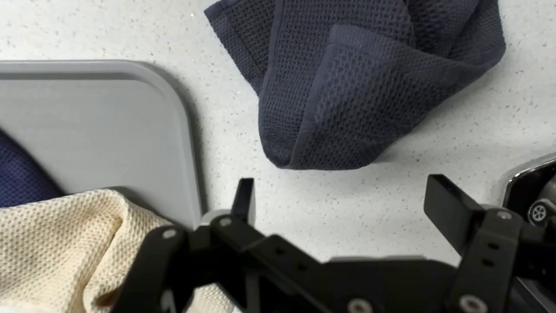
Which has more distance from the camera: the spot at pixel x=398, y=44 or the spot at pixel x=516, y=48?
[a] the spot at pixel x=516, y=48
[b] the spot at pixel x=398, y=44
[a]
For this image, is the spot at pixel x=299, y=66 less than 20cm away from the camera?
[a] No
[b] Yes
[a]
What's the distance from my viewpoint to the spot at pixel x=355, y=267?
[a] 9.1cm
[b] 4.5cm
[a]
Need to know if the spot at pixel x=21, y=249 is further from the camera than the spot at pixel x=264, y=270.
[a] No
[b] Yes
[b]
